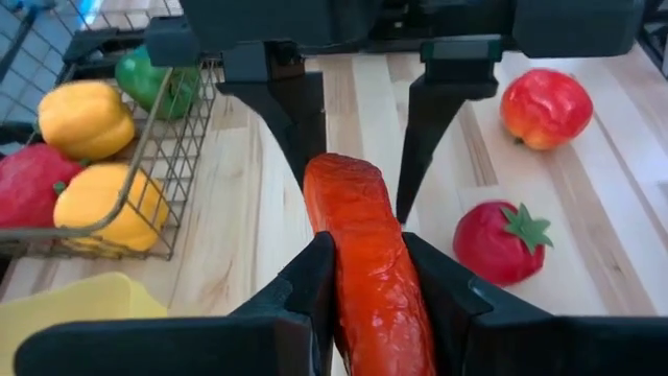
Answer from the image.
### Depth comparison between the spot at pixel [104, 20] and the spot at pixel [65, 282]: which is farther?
My answer is the spot at pixel [104, 20].

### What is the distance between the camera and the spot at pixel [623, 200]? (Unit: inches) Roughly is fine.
I'd say 13 in.

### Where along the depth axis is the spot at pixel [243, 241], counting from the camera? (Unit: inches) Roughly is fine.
Approximately 13 in.

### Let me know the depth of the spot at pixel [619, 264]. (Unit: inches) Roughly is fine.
I'd say 12 in.

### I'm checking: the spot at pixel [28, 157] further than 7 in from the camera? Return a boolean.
true

